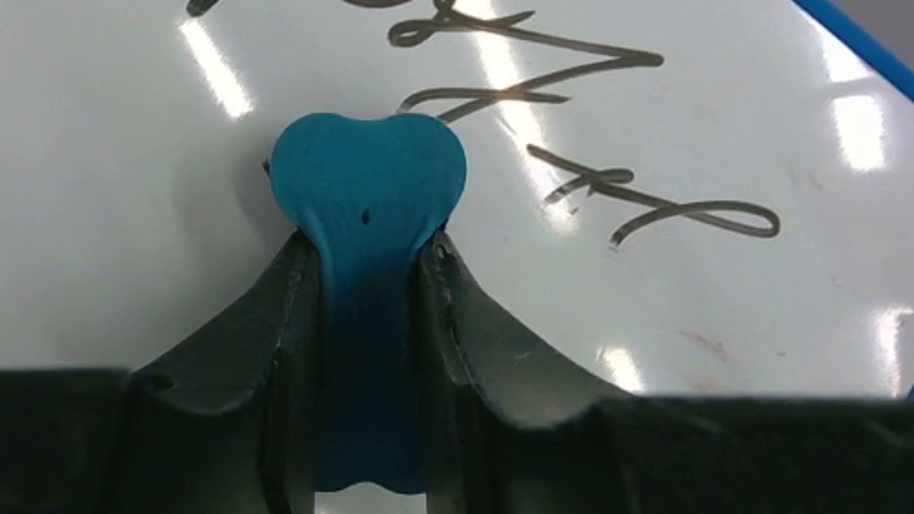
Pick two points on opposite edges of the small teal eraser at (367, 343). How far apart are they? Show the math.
Physical size ~ 6.7 cm
Edges: (367, 121), (367, 480)
Size in pixels = 480 - 121 = 359 px
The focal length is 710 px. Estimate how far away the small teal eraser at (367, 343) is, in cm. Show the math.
Distance = focal length * physical size / size in pixels = 710 * 6.7 / 359 = 13.3 cm
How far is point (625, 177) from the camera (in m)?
0.167
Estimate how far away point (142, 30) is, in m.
0.152
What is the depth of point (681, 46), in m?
0.170
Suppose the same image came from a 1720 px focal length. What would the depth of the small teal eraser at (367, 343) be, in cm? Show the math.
Distance = focal length * physical size / size in pixels = 1720 * 6.7 / 359 = 32.1 cm
